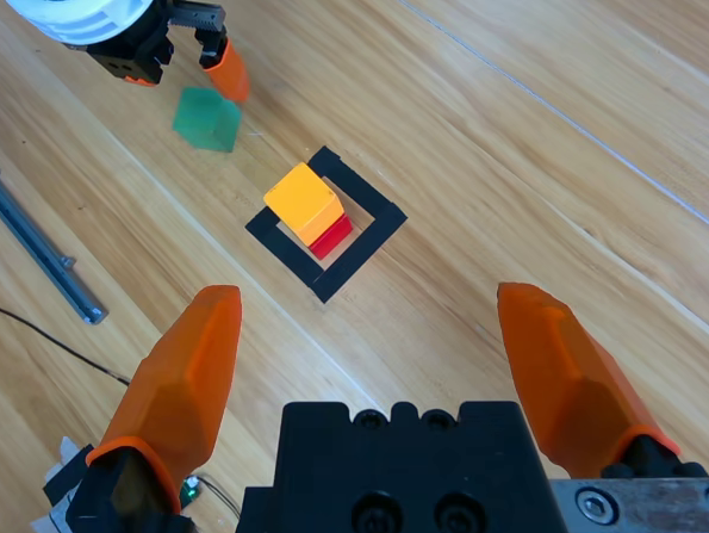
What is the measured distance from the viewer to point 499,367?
366mm

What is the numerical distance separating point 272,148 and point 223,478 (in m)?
0.288

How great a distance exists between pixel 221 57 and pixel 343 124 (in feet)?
0.428

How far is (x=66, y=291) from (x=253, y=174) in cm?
19.7

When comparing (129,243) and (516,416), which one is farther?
(129,243)

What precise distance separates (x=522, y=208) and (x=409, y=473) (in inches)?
13.92

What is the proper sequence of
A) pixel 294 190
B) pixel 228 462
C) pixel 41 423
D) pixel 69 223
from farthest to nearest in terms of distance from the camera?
pixel 69 223 > pixel 41 423 > pixel 228 462 > pixel 294 190

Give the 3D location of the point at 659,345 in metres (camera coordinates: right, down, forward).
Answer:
(0.233, 0.060, 0.353)

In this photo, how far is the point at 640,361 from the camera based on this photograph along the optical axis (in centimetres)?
35.3

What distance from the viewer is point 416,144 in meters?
0.413

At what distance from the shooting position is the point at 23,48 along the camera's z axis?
493 millimetres

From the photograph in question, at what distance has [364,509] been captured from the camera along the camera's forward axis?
6.7cm

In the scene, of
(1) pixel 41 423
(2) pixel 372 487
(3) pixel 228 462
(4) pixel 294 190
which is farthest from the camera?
(1) pixel 41 423

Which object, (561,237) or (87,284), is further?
(87,284)

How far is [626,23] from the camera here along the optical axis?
41.0 cm

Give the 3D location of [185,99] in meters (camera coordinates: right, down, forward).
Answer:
(-0.147, -0.145, 0.406)

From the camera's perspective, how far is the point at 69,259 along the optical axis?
1.412ft

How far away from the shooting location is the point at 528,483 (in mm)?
69

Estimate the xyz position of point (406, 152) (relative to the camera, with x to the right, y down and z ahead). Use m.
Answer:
(0.046, -0.100, 0.412)

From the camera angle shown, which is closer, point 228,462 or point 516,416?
point 516,416

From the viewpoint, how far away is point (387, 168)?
1.350 feet

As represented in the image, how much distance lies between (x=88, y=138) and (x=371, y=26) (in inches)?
11.70

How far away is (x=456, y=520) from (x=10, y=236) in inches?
20.52
